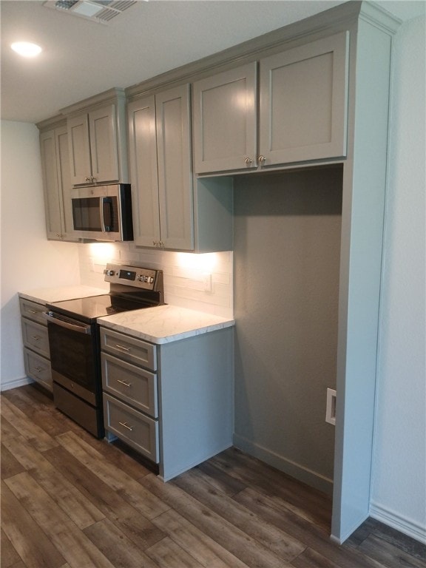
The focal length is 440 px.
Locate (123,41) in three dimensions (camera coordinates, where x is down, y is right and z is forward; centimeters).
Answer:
(-118, -43, 213)

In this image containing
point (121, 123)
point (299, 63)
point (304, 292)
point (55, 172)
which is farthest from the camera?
point (55, 172)

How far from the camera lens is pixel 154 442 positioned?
2.63 meters

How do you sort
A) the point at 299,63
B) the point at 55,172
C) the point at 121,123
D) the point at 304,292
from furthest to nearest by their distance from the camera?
the point at 55,172, the point at 121,123, the point at 304,292, the point at 299,63

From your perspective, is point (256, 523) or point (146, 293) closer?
point (256, 523)

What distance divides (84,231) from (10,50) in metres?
1.54

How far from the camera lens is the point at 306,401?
2.56m

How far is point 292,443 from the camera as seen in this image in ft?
8.78

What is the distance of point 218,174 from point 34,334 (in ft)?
7.93

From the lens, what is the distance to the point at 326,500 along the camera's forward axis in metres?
2.46

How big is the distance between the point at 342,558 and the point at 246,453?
995 mm

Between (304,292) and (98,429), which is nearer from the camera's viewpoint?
(304,292)

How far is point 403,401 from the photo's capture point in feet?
7.07

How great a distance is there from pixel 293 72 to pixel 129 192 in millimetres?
1526

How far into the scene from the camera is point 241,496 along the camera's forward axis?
2.52m

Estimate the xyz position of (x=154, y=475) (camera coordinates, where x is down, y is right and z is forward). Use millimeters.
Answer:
(1199, -369, 2736)

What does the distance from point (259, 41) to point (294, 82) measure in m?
0.30

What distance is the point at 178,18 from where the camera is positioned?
6.16ft

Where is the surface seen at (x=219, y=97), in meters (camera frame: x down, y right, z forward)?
(-1.01, 0.03, 2.37)

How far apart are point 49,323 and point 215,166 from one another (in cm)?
195

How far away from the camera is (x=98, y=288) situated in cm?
422

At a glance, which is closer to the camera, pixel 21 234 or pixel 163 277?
pixel 163 277

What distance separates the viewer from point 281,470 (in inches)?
108
